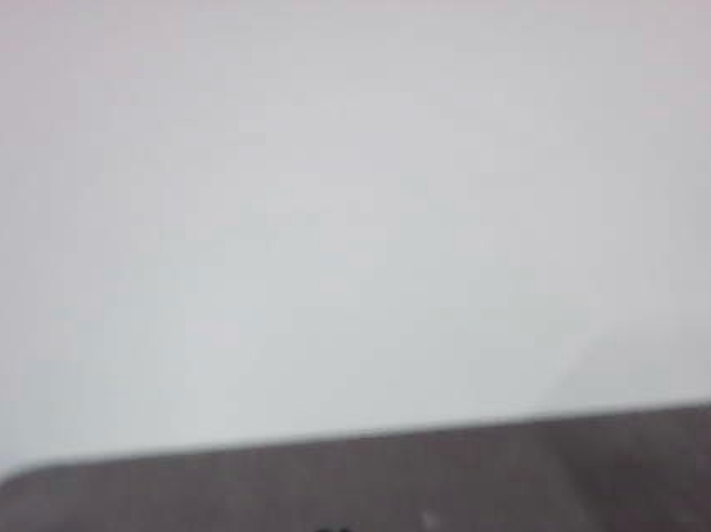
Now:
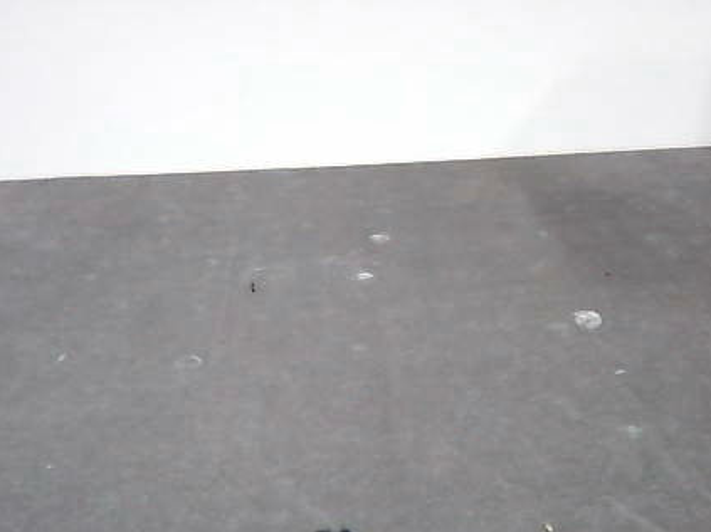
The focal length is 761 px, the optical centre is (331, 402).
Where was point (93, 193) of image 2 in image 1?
[170, 472]
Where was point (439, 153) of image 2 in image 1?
[479, 417]
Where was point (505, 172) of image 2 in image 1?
[541, 437]
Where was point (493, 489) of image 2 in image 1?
out of view
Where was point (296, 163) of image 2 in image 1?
[350, 431]
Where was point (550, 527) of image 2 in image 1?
out of view
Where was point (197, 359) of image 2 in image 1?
out of view
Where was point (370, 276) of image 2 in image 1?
out of view
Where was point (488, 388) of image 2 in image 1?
out of view
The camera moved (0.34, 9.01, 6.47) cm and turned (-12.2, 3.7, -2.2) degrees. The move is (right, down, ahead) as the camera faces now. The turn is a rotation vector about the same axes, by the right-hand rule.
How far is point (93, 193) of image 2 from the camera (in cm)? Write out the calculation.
Match in image 1: (170, 472)
Lens distortion: small
Corrected for the turn = (170, 472) rotated by (12.2, -3.7, 2.2) degrees = (117, 302)
Shift in y = 302 - 193 = 109 px
Pixels from centre = 302 - 402 = -100 px
Depth = (focal length · move down - pixels from centre · move ahead) / shift = (761 · 9.01 - (-100) · 6.47) / 109 = (6856.61 - (-647)) / 109 = 7503.61 / 109 = 68.8 cm
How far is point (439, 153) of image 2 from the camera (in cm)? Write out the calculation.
Match in image 1: (479, 417)
Lens distortion: small
Corrected for the turn = (479, 417) rotated by (12.2, -3.7, 2.2) degrees = (433, 259)
Shift in y = 259 - 153 = 106 px
Pixels from centre = 259 - 402 = -143 px
Depth = (focal length · move down - pixels from centre · move ahead) / shift = (761 · 9.01 - (-143) · 6.47) / 106 = (6856.61 - (-925.21)) / 106 = 7781.82 / 106 = 73.4 cm
